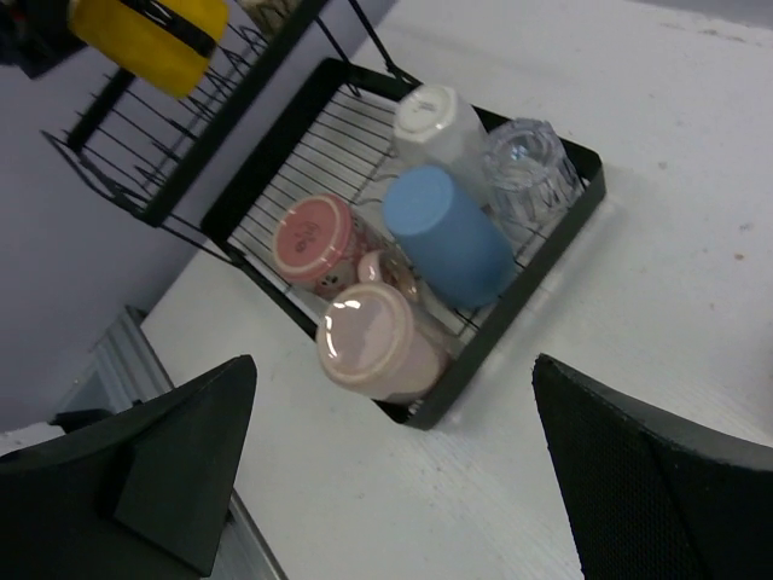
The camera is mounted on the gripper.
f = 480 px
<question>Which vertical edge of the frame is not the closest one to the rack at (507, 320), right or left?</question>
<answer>left</answer>
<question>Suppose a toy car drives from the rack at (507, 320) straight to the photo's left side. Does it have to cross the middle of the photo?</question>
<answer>yes</answer>
